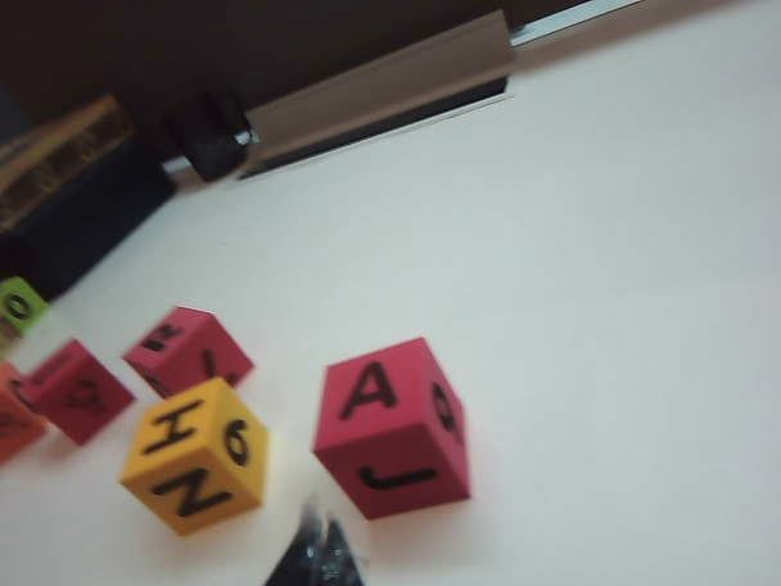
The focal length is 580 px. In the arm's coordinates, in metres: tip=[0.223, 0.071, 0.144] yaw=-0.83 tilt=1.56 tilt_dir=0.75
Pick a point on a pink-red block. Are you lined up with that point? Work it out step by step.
Pink-red block: at (188, 350)
Spot straight below the gripper: below the picture
Error right in the picture ≈ -0.160 m
Error up in the picture ≈ 0.233 m
Picture right, in the arm's axes = (cos(yaw), sin(yaw)) = (cos(-0.83), sin(-0.83)) = (0.675, -0.738)
Picture up, in the arm's axes = (-sin(yaw), cos(yaw)) = (0.738, 0.675)
Move = error right × picture right + error up × picture up = -0.160 × (0.675, -0.738) + 0.233 × (0.738, 0.675) = (0.064, 0.275) m
New position = tip + move = (0.223, 0.071) + (0.064, 0.275) = (0.287, 0.346) m
Distance to move = √(0.064² + 0.275²) = 0.282 m
Lined up (within 0.02 m)? 0.282 ≥ 0.02, so no
